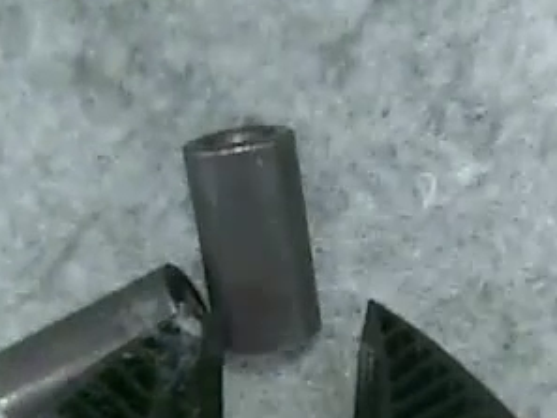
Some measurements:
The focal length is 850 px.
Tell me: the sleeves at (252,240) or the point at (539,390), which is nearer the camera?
The sleeves at (252,240) is closer to the camera.

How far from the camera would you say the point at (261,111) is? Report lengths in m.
The depth is 0.136 meters.

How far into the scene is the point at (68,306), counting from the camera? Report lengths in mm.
I'd say 144 millimeters.

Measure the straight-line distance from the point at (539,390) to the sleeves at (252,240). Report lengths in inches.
Roughly 2.4 inches.

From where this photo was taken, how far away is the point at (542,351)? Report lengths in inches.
Depth: 5.8 inches.

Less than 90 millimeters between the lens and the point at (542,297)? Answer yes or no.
no

